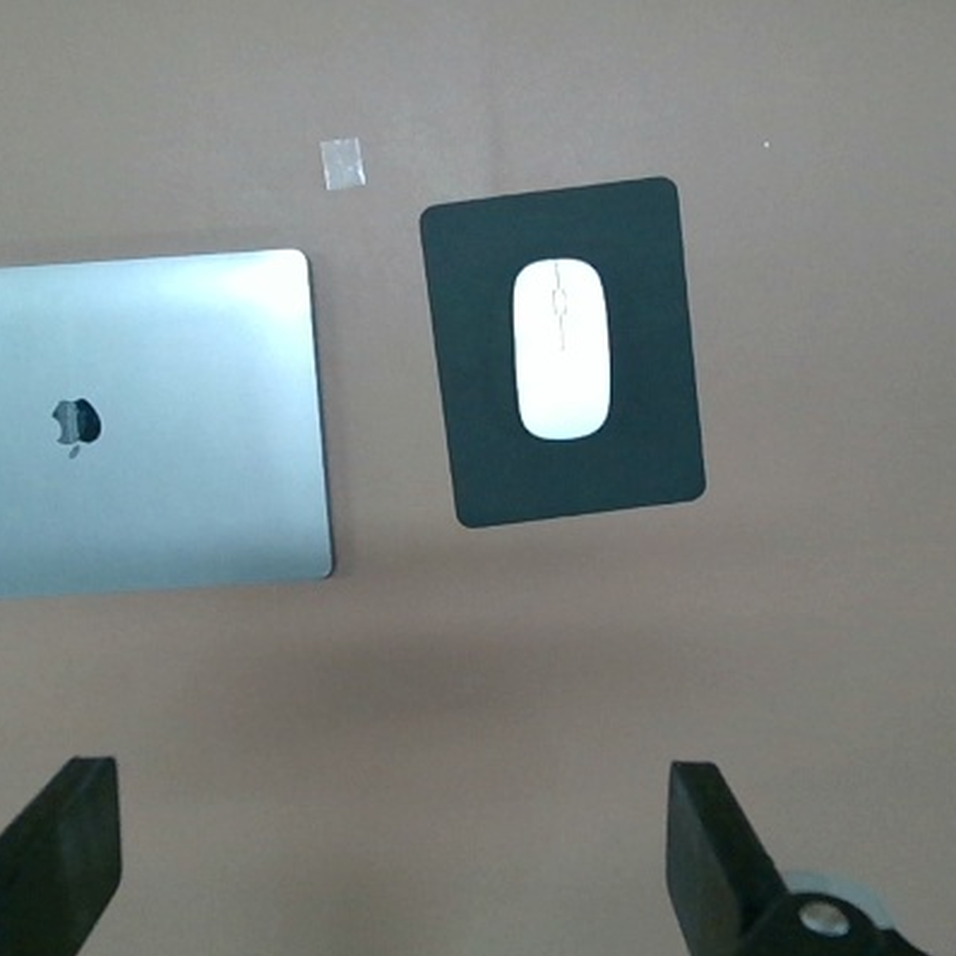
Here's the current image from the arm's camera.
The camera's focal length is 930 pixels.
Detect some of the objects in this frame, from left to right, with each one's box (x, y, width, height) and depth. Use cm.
clear tape piece: [319, 137, 46, 55], 58.2 cm
black mouse pad: [420, 178, 286, 348], 60.5 cm
white computer mouse: [512, 257, 98, 183], 59.5 cm

